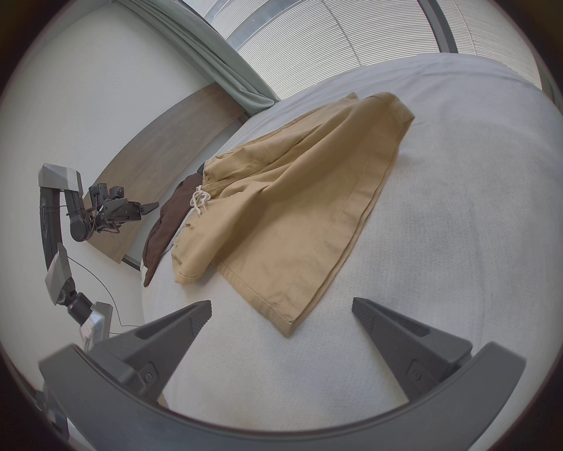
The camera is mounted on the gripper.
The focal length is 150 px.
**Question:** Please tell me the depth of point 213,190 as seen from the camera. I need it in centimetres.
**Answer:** ~35.6cm

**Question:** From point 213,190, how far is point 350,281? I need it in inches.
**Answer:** ~14.3in

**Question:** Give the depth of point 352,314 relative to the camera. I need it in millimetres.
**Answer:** ~77mm

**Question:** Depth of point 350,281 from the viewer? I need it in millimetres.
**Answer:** ~89mm

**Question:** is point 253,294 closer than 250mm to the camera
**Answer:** Yes

